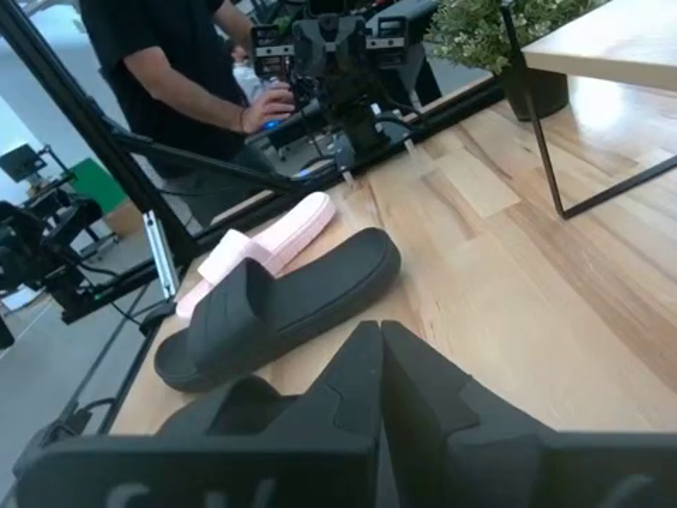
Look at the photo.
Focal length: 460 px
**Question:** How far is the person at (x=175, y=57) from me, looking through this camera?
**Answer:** I'd estimate 1.006 metres.

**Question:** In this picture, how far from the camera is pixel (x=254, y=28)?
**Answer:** Close to 0.532 metres.

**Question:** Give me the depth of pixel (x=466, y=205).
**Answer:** That's 0.489 metres.

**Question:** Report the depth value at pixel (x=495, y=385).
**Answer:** Roughly 0.285 metres from the viewpoint.

